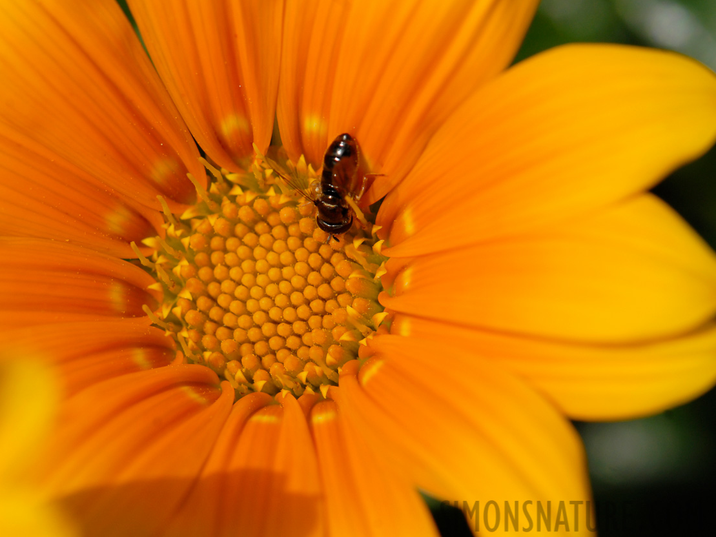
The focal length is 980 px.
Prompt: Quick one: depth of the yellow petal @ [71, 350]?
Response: 0.066 m.

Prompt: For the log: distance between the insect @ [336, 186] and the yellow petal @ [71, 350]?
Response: 0.021 m.

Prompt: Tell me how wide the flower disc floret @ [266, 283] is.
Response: 0.019 m.

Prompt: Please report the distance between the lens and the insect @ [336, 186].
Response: 0.069 m.

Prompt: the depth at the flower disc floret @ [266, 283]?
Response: 0.075 m.

